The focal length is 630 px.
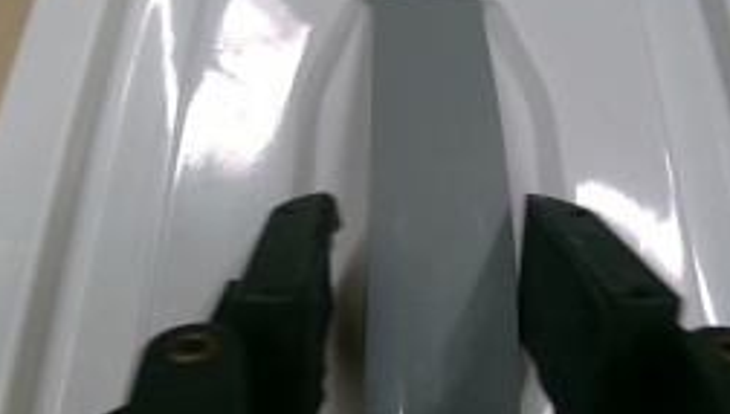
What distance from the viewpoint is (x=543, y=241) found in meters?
0.087

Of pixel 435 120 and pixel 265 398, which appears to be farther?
pixel 435 120

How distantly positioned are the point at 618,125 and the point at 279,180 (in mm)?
69

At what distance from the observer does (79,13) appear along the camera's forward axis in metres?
0.126

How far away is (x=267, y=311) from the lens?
7.1 centimetres

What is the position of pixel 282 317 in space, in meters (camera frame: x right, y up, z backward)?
(-0.009, -0.013, -0.072)

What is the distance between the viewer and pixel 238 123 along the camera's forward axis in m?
0.127

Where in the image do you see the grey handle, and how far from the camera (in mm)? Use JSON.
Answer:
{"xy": [435, 247], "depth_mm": 94}

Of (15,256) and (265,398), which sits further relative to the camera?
(15,256)

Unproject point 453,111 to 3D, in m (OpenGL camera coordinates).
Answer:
(0.015, 0.016, -0.105)

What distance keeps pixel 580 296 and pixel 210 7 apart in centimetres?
10.6

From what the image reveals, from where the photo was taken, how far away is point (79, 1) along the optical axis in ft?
0.418

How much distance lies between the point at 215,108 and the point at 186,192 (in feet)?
0.067

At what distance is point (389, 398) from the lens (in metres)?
0.084

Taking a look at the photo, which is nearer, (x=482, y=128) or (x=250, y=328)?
(x=250, y=328)

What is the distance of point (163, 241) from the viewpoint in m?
0.112

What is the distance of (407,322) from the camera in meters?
0.088

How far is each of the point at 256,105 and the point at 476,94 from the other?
0.047 m
